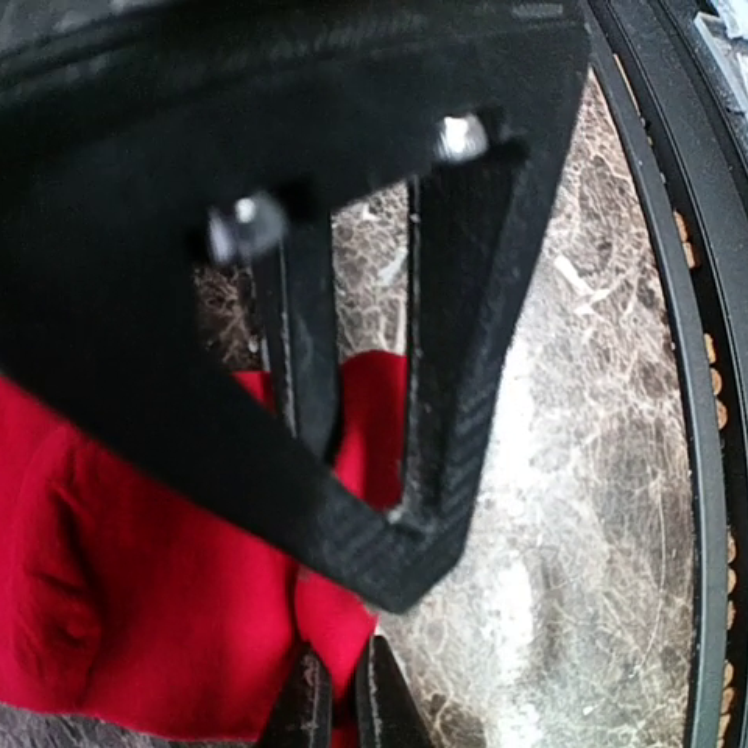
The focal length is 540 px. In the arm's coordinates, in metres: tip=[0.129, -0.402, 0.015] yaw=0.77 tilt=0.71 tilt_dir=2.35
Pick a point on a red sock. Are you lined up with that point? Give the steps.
Red sock: pixel (21, 568)
Where the gripper would land if it went straight down: (343, 645)
Offset right in the image ≈ -0.065 m
Offset up in the image ≈ 0.014 m
Image right, in the arm's axes = (cos(yaw), sin(yaw)) = (cos(0.77), sin(0.77)) = (0.718, 0.696)
Image up, in the arm's axes = (-sin(yaw), cos(yaw)) = (-0.696, 0.718)
Move = offset right × image right + offset up × image up = -0.065 × (0.718, 0.696) + 0.014 × (-0.696, 0.718) = (-0.056, -0.035) m
New position = tip + move = (0.129, -0.402) + (-0.056, -0.035) = (0.073, -0.437) m
Distance to move = √((-0.056)² + (-0.035)²) = 0.066 m
Lined up (within 0.02 m)? 0.066 ≥ 0.02, so no
